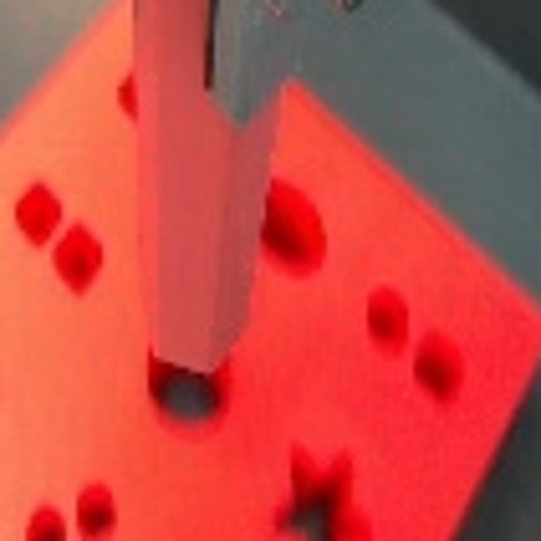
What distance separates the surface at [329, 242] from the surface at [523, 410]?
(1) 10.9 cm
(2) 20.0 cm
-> (1) 10.9 cm
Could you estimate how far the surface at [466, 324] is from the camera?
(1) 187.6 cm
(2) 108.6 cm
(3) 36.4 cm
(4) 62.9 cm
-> (3) 36.4 cm
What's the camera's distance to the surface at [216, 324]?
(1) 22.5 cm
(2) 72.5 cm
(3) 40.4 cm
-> (1) 22.5 cm
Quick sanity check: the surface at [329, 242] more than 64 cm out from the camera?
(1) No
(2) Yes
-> (1) No
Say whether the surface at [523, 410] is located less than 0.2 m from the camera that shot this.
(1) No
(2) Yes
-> (1) No
